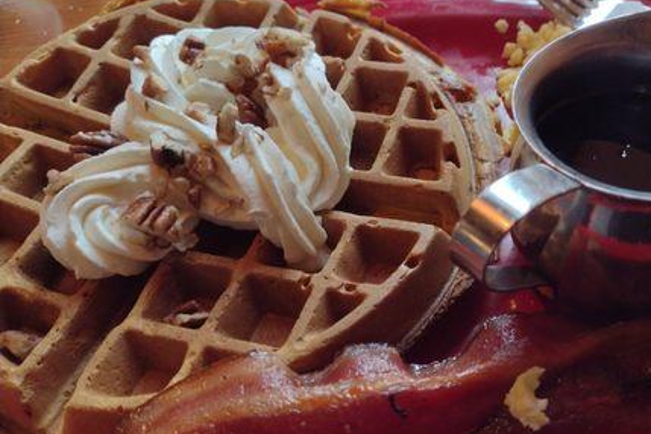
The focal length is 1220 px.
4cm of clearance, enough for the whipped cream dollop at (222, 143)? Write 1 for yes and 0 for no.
0
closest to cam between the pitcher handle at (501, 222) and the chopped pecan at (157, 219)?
the pitcher handle
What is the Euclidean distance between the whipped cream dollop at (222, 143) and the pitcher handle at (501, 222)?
8.7cm
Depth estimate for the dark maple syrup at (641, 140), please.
32.0cm
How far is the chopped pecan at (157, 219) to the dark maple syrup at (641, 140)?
12.8cm
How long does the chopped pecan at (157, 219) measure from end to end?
1.7cm
